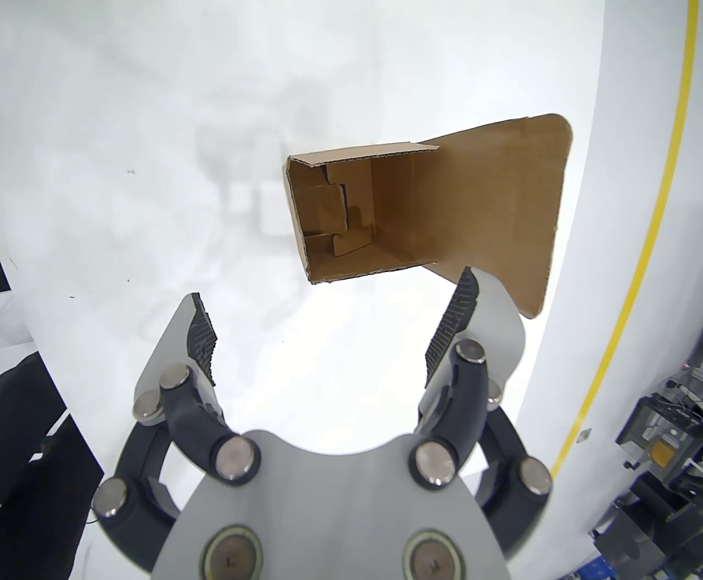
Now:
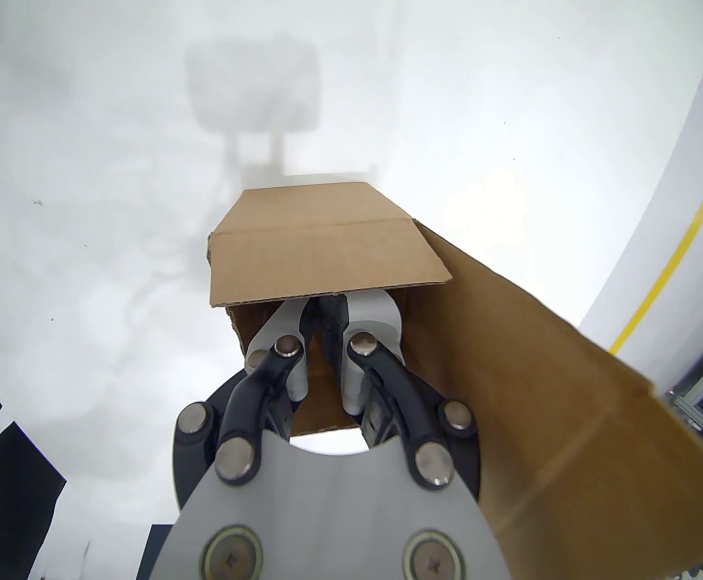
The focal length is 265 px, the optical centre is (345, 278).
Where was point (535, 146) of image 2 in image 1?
[489, 103]
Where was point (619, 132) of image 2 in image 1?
[547, 87]
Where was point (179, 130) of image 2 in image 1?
[244, 110]
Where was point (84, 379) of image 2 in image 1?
[147, 344]
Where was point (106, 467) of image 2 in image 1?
hidden
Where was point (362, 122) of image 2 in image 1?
[367, 96]
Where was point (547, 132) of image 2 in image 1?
[495, 92]
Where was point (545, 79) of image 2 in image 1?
[484, 57]
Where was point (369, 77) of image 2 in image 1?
[368, 66]
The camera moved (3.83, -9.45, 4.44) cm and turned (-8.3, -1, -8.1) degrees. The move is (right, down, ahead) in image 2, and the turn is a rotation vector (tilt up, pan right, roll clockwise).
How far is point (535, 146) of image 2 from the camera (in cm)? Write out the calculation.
Same point in image 1: (489, 103)
Lens distortion: too large to triangulate
Depth by eye ≈ 18.3 cm
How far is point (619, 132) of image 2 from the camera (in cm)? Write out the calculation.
Same point in image 1: (547, 87)
Lens distortion: too large to triangulate
Depth by eye ≈ 18.4 cm
